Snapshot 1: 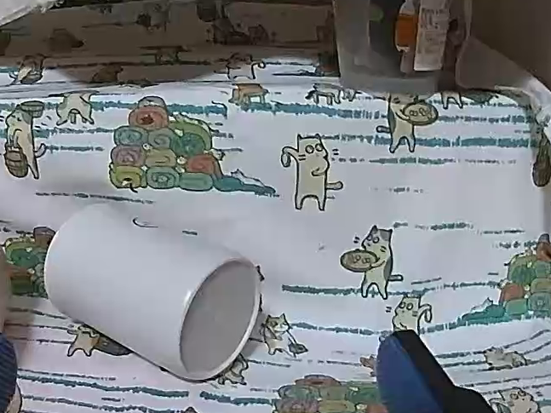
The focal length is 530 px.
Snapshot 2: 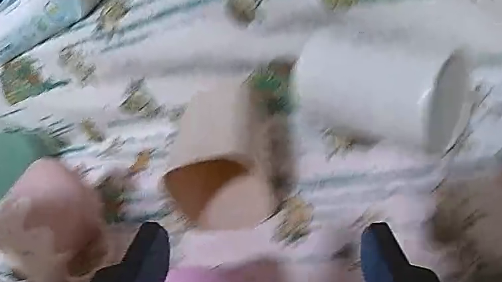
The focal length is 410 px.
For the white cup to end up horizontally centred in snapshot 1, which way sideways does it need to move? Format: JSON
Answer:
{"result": "right"}
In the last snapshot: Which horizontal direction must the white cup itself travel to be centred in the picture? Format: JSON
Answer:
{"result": "left"}
